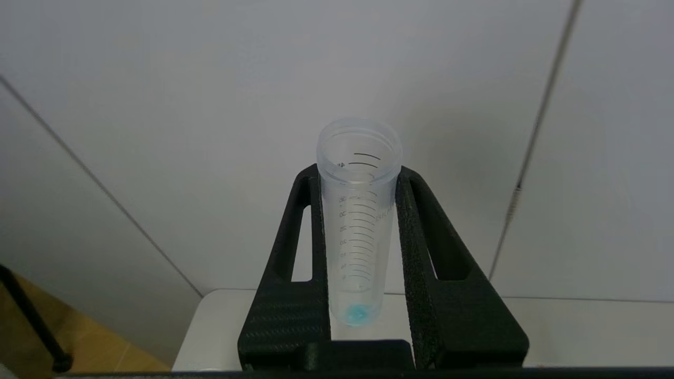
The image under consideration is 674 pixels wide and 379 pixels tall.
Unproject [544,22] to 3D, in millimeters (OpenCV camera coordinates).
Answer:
(120, -93, 191)

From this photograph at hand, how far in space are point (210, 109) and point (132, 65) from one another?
5.9cm

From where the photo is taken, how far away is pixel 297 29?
8.28 inches

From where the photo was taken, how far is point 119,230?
0.427 metres

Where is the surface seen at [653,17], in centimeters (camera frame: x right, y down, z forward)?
(17.5, -9.3, 18.5)

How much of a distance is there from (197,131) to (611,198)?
0.353 meters

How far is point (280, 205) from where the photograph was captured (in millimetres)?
339

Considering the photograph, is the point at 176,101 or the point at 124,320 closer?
the point at 176,101

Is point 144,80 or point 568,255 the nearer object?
point 144,80

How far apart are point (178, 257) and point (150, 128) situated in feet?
0.759

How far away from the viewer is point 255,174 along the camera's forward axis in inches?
12.24

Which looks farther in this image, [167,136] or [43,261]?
[43,261]

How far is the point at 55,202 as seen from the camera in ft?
1.318

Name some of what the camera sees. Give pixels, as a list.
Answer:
- nearly drained test tube (358, 221)

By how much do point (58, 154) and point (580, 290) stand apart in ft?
1.908

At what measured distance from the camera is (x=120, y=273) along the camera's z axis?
53.3 cm

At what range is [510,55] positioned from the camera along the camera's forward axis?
0.679 feet

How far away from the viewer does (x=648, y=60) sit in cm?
20.2
